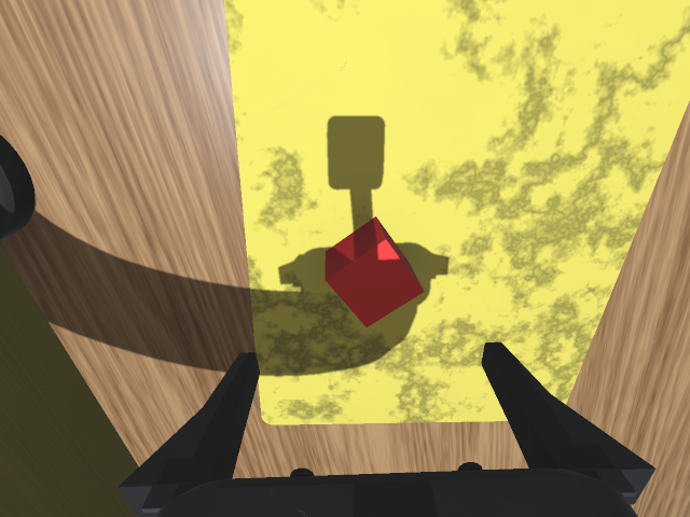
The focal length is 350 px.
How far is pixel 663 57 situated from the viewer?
222 mm

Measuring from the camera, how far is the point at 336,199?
0.250 meters

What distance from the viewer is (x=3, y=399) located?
1.539ft

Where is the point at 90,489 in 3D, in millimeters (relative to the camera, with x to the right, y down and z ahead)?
(-429, 389, 581)

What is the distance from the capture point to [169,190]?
0.242m

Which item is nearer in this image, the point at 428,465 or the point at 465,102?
the point at 465,102

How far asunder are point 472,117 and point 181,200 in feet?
0.686

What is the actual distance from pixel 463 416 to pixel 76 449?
0.621 meters

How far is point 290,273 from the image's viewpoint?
273 mm

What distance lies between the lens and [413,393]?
0.332 m

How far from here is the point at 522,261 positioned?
0.913 feet

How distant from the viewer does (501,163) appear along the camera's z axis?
0.803ft

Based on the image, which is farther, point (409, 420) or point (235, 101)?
point (409, 420)

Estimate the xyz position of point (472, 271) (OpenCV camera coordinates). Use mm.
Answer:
(104, 11, 280)

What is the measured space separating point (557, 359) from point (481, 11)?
294 mm

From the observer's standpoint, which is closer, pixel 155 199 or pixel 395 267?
pixel 395 267

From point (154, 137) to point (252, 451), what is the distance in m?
0.309

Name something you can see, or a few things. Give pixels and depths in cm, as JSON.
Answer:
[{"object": "block", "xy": [371, 273], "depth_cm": 22.3}]
